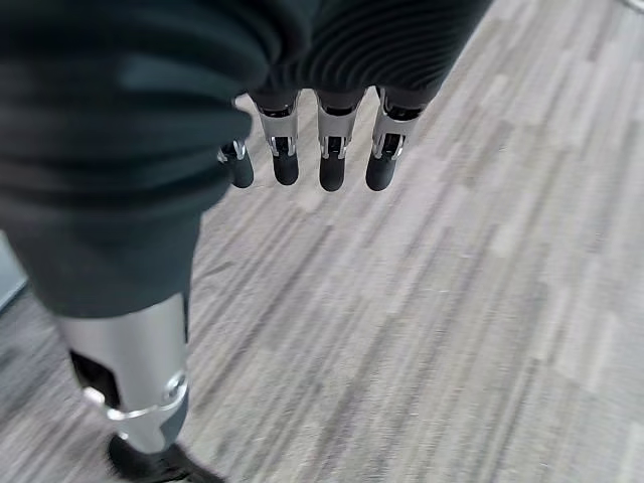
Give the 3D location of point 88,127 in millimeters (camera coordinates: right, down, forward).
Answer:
(-29, -17, 43)

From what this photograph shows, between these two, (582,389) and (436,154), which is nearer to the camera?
(582,389)

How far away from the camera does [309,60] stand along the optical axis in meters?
0.081

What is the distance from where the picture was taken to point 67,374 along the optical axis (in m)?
0.462

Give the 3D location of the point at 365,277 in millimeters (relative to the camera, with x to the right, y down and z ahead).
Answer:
(103, 34, 547)

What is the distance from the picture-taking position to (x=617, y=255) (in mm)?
589

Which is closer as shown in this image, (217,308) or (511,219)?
(217,308)

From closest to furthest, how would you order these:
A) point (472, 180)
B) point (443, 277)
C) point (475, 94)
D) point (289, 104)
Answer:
1. point (289, 104)
2. point (443, 277)
3. point (472, 180)
4. point (475, 94)

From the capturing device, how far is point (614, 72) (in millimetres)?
758

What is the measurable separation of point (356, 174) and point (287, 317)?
310 millimetres

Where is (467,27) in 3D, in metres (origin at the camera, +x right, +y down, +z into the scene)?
(0.038, -0.054, 0.074)

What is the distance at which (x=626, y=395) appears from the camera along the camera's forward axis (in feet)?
1.636

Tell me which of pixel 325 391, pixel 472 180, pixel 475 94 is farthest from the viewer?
pixel 475 94

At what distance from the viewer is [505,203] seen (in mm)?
616

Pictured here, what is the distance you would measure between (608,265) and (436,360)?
1.274 feet

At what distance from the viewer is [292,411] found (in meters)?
0.468

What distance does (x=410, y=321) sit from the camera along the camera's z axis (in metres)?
0.524

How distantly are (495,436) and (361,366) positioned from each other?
218 millimetres

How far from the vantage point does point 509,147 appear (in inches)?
26.11

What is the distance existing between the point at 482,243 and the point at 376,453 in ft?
1.313

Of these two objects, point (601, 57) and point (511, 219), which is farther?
point (601, 57)

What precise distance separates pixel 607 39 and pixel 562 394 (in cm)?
92.0

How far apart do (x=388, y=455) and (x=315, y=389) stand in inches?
5.35
